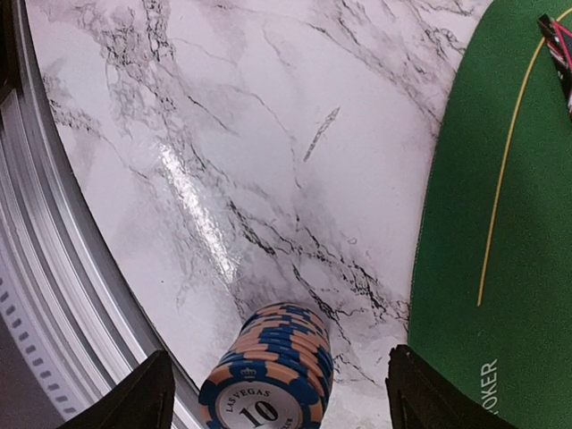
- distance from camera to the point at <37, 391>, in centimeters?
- 16.3 centimeters.
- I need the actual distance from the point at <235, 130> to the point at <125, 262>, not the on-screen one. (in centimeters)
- Around 8.7 centimeters.
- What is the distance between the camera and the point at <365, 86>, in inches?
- Its depth is about 5.0 inches.
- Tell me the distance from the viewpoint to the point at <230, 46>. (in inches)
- Roughly 5.2 inches.
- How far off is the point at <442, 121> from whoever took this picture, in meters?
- Roughly 0.124 meters.
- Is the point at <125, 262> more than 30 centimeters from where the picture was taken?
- no
